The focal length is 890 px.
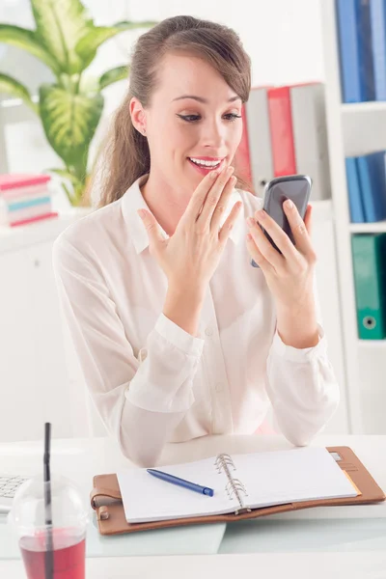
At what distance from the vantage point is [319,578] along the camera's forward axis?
3.28ft

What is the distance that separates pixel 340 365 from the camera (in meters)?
2.80

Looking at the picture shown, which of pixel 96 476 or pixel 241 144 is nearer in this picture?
pixel 96 476

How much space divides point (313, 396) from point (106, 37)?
1800mm

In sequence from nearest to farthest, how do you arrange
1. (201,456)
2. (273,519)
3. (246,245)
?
1. (273,519)
2. (201,456)
3. (246,245)

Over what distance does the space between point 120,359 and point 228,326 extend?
0.74ft

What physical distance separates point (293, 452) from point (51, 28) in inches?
78.5

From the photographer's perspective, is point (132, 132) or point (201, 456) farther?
point (132, 132)

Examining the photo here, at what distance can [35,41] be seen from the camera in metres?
2.88

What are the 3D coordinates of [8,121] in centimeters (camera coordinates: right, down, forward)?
(-68, -62, 329)

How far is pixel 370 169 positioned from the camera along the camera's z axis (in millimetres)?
2633

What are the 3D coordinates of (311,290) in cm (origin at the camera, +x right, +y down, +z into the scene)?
(19, 0, 146)

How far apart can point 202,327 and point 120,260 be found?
0.63 ft

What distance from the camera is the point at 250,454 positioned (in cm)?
131

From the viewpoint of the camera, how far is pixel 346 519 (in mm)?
1136

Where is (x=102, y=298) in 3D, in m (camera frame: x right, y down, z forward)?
(-0.16, 0.02, 1.54)

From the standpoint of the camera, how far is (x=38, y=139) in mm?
3377

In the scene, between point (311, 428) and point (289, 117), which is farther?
point (289, 117)

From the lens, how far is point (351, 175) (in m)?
2.65

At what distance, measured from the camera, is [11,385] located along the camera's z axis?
2.70 meters

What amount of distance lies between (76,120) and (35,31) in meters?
0.31

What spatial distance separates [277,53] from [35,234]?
3.47 ft

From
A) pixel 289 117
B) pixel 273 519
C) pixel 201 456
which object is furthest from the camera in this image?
pixel 289 117
